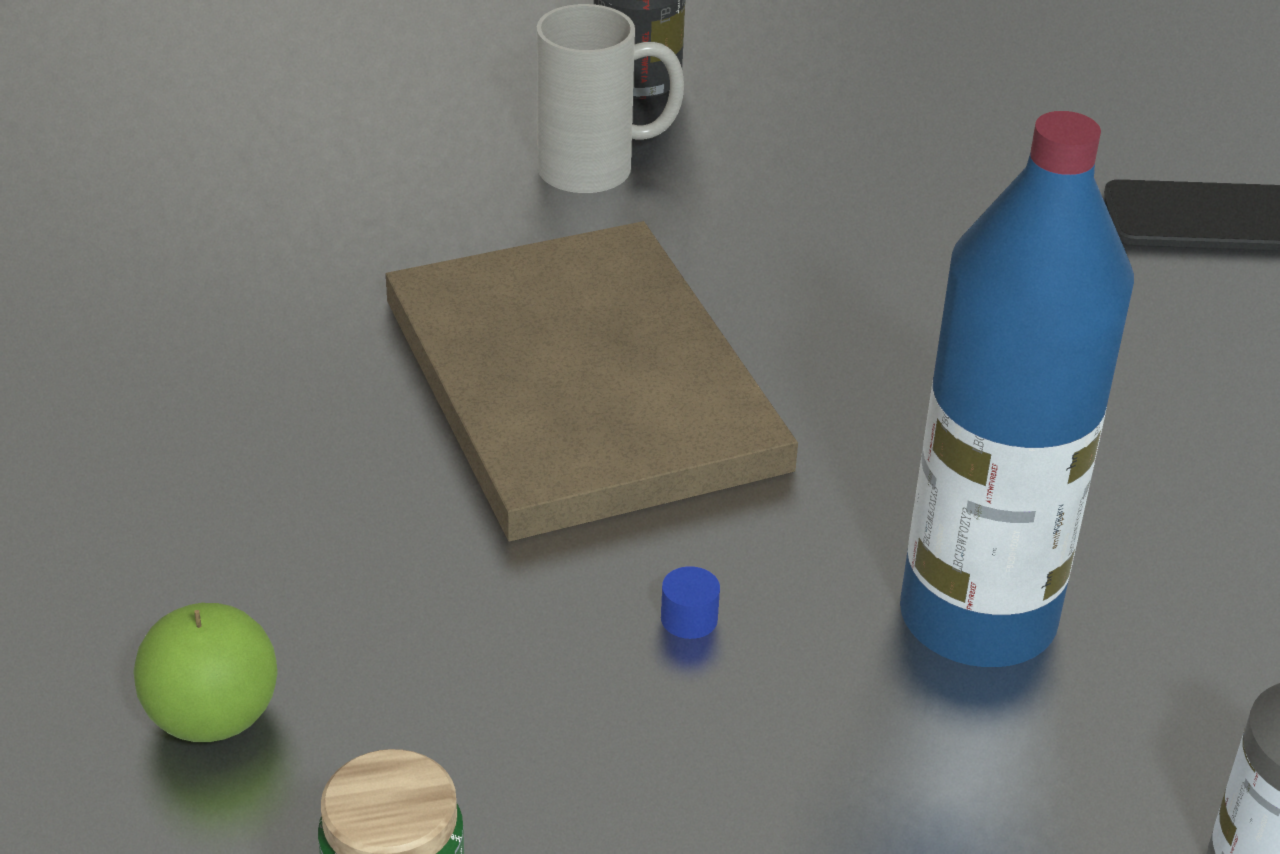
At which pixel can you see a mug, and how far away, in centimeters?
(593, 96), 141.9 centimeters

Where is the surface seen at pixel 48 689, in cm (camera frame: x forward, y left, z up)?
(109.3, 31.0, -13.8)

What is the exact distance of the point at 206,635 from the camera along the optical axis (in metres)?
1.036

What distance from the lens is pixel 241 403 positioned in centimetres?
127.9

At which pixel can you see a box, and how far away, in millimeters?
[585, 379], 1268 millimeters

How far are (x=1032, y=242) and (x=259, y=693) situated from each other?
0.439 metres

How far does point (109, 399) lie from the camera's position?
1278 mm

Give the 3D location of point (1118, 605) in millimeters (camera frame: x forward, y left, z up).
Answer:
(1163, -267, -100)

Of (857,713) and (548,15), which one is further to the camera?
(548,15)

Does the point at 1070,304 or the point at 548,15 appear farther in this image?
the point at 548,15

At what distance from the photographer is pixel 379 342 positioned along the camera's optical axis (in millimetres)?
1330

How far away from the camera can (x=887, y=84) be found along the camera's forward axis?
5.236 ft

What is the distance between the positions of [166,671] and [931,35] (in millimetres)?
893

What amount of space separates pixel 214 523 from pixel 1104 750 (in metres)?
0.511

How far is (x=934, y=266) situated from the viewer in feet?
4.630

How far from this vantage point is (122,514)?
1199mm

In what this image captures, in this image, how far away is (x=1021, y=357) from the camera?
0.991 m

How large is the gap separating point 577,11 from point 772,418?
1.215 feet

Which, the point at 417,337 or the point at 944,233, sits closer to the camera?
the point at 417,337
